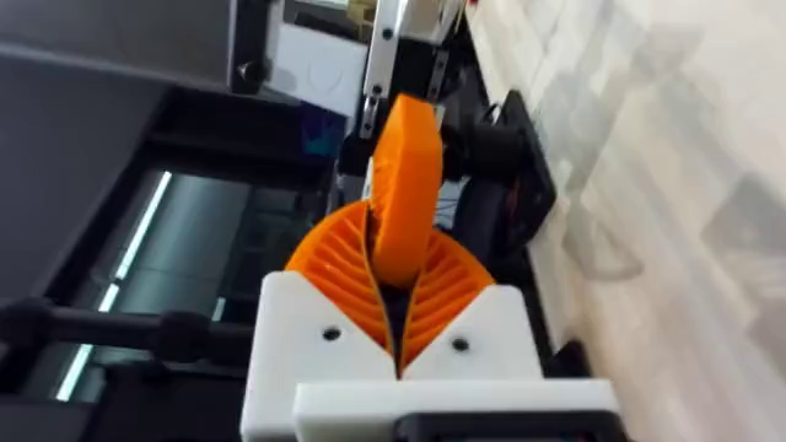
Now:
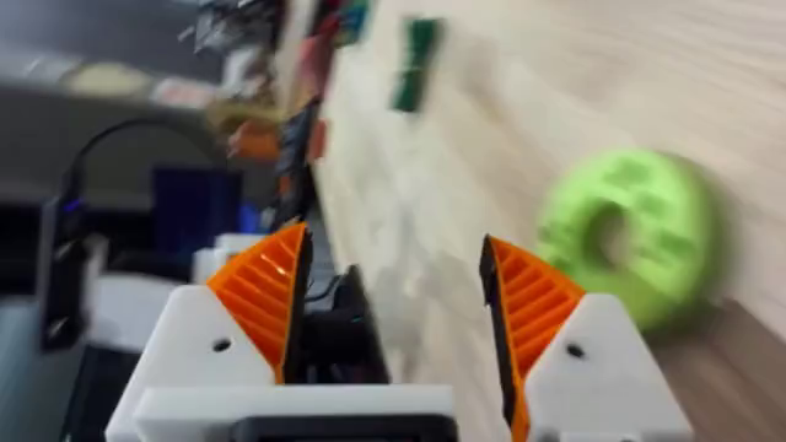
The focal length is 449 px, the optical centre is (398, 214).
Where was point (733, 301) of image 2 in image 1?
out of view
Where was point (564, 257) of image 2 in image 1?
out of view
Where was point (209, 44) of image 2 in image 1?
out of view
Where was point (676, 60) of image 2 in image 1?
out of view
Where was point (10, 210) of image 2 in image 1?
[188, 101]
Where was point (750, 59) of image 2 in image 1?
out of view
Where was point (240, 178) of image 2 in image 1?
hidden
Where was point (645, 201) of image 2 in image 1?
out of view
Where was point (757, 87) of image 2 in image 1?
out of view
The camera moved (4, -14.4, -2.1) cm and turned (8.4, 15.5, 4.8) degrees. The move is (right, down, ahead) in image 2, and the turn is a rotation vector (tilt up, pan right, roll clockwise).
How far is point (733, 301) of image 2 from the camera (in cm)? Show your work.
In image 1: out of view, so can't triangulate
Depth by eye ~ 17.6 cm
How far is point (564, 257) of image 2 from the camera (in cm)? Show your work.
In image 1: out of view, so can't triangulate
Depth by eye ~ 23.5 cm
